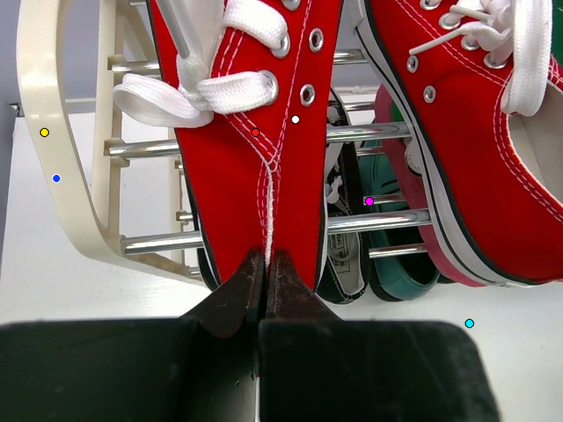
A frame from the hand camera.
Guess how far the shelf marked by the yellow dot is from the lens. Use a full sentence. Seen from the camera, the shelf marked by the yellow dot lies at a depth of 14.3 centimetres.
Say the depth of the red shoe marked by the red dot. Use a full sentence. The scene depth at the red shoe marked by the red dot is 11.7 centimetres.
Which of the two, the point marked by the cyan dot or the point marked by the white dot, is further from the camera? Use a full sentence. Of the point marked by the cyan dot and the point marked by the white dot, the more distant from the viewpoint is the point marked by the cyan dot.
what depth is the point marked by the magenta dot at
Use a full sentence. From the lens, the point marked by the magenta dot is about 37.4 centimetres away.
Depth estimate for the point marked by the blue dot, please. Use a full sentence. Along the camera's viewing axis, the point marked by the blue dot is 15.0 centimetres out.
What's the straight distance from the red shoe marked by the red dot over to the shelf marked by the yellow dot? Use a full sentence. As the crow flies, the red shoe marked by the red dot to the shelf marked by the yellow dot is 9.5 centimetres.
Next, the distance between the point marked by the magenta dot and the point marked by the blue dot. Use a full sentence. The estimated distance from the point marked by the blue dot to the point marked by the magenta dot is 29.5 centimetres.
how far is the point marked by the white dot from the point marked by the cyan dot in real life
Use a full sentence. A string stretched from the point marked by the cyan dot to the point marked by the white dot would measure 53.2 centimetres.
